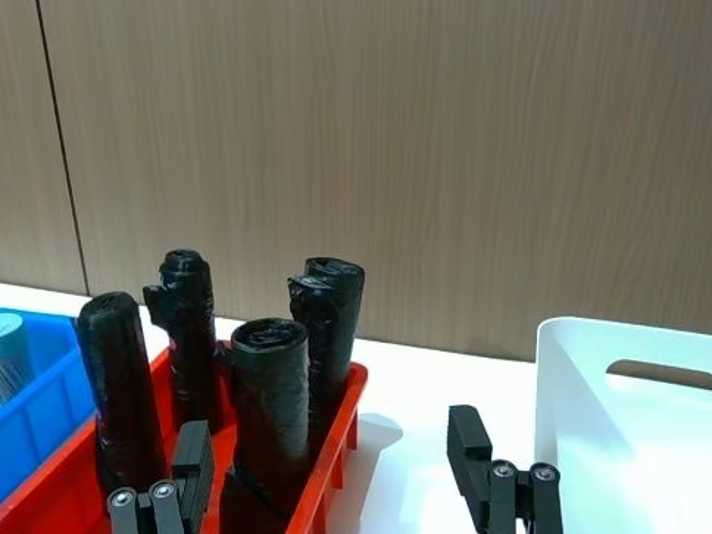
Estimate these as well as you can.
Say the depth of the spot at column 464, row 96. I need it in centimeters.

53.3 cm.

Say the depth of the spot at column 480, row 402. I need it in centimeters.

56.1 cm.

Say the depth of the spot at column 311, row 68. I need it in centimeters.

55.6 cm.

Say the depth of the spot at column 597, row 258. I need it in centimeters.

56.2 cm.

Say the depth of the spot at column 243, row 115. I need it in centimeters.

59.0 cm.

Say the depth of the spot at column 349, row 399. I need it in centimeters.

44.1 cm.

